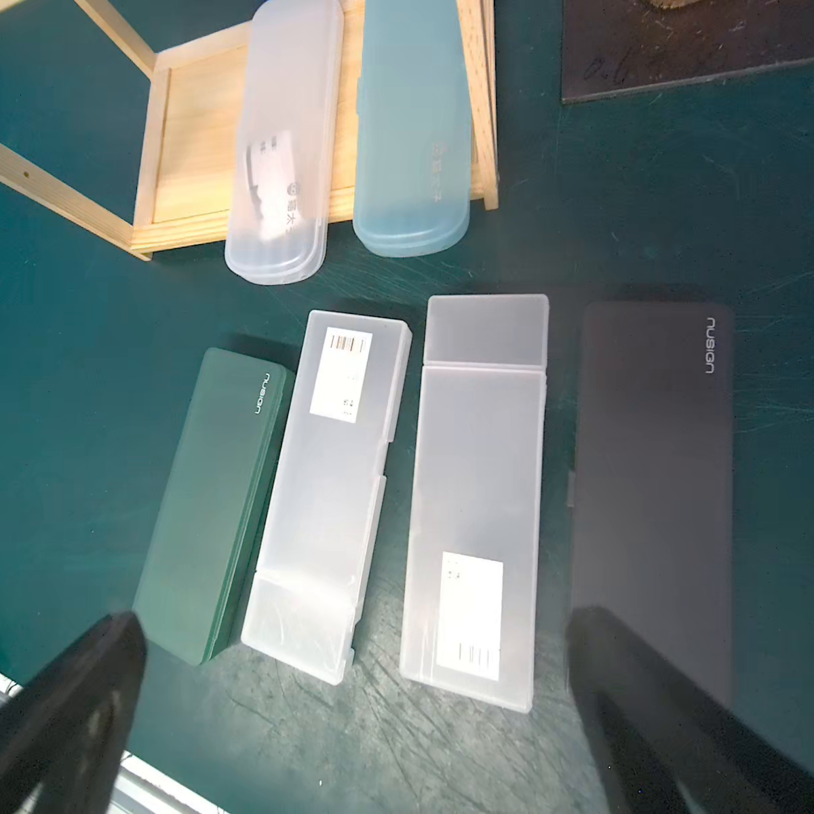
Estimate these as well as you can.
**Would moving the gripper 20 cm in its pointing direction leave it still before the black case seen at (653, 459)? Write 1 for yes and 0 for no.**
0

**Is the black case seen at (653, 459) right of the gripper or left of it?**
right

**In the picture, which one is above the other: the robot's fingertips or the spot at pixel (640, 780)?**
the robot's fingertips

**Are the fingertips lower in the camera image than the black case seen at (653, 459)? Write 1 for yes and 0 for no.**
1

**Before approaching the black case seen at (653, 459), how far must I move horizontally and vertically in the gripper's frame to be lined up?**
right 16.0 cm and down 4.8 cm

